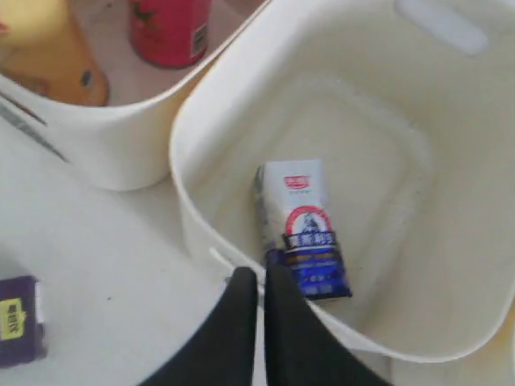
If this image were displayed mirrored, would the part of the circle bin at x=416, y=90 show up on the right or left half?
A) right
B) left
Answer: B)
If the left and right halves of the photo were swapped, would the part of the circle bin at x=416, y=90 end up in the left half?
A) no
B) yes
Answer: B)
